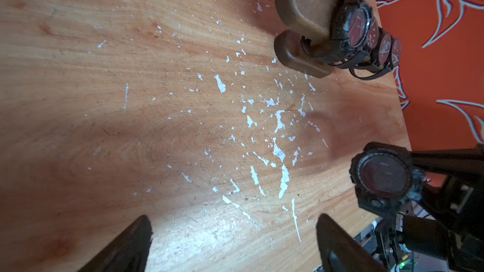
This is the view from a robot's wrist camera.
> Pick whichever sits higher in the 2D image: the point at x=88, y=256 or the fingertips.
the fingertips
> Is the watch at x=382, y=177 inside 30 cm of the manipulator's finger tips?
yes
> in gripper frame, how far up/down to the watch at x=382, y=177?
down 4.1 cm
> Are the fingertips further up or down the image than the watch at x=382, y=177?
down
